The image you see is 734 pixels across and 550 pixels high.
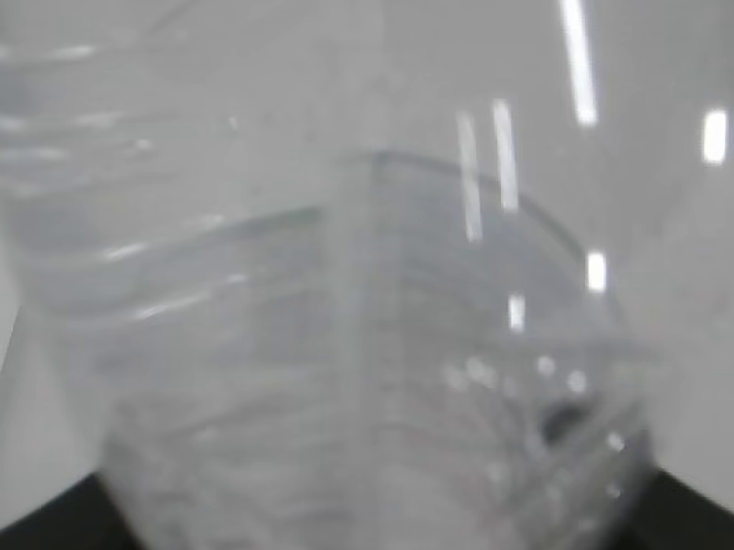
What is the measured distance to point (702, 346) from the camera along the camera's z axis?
1.222ft

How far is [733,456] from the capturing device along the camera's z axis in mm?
342

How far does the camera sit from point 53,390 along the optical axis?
18.29 inches

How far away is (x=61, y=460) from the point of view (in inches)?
17.43

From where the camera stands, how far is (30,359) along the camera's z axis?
0.48 meters

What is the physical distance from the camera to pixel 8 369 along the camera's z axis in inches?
18.55
